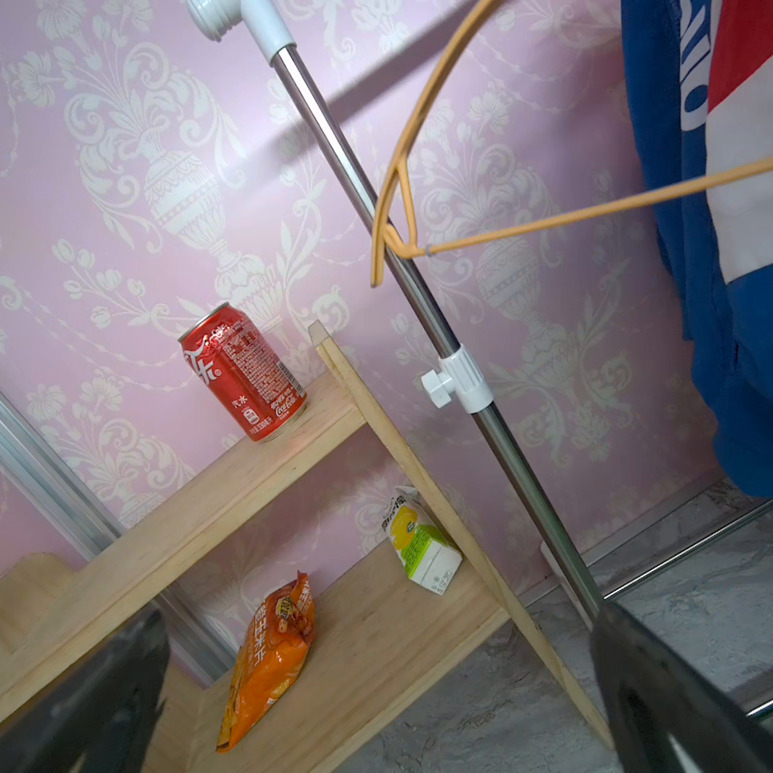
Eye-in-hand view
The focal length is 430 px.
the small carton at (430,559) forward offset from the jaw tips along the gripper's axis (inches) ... 9.4
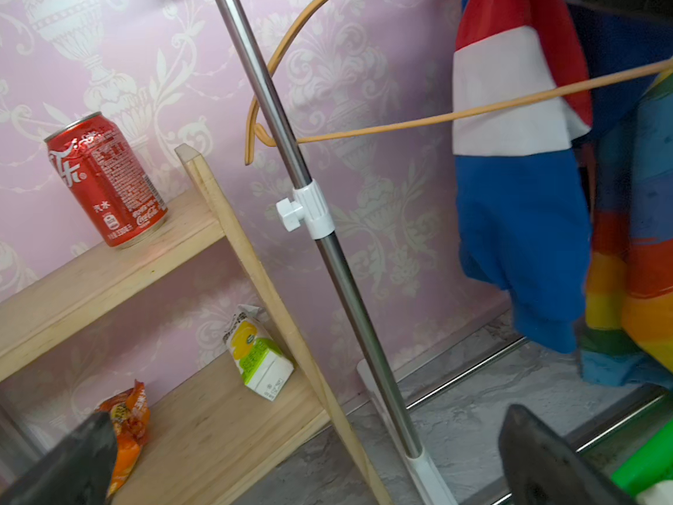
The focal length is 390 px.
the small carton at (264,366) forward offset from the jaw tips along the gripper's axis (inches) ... 9.6
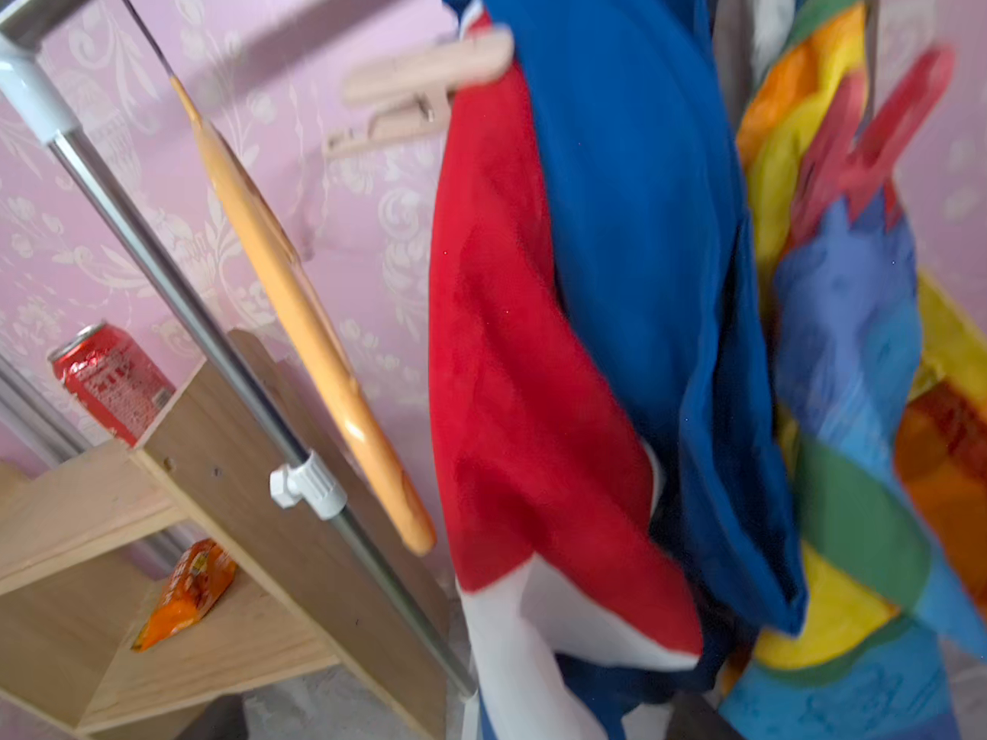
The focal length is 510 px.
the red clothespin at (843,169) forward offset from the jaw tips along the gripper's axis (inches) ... 4.1
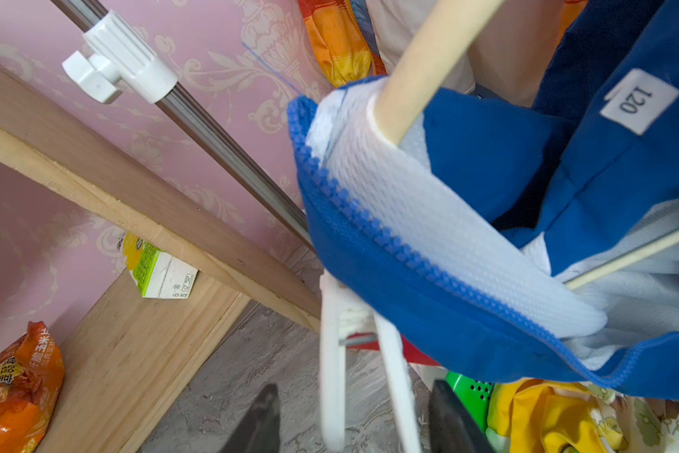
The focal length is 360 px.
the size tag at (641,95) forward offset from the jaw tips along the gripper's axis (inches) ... 1.6
